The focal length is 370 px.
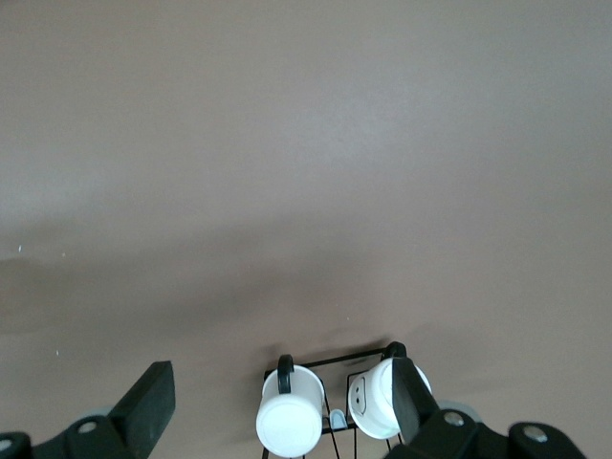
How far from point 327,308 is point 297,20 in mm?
444

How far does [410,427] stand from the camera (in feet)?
0.398

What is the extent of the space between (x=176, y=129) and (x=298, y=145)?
18.9 cm

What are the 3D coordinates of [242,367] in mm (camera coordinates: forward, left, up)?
(631, 113, -234)

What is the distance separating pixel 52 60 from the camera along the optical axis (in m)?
0.547

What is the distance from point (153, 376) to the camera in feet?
0.439

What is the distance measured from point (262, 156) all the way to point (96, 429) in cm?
49.8

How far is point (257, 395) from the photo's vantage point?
0.640 m

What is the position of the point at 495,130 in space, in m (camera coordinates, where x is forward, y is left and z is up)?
(0.562, -0.286, 0.154)

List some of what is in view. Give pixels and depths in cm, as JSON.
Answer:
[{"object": "mug rack", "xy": [338, 420], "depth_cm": 49.3}]

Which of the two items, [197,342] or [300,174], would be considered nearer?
[300,174]

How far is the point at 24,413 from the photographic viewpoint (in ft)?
2.123

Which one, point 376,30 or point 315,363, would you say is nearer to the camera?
point 376,30

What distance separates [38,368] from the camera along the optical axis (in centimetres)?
63.3

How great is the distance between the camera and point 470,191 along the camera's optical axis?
0.578m

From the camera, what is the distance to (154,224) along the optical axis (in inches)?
23.18

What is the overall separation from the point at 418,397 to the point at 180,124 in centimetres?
54.5

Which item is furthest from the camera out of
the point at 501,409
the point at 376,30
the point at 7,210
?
the point at 501,409
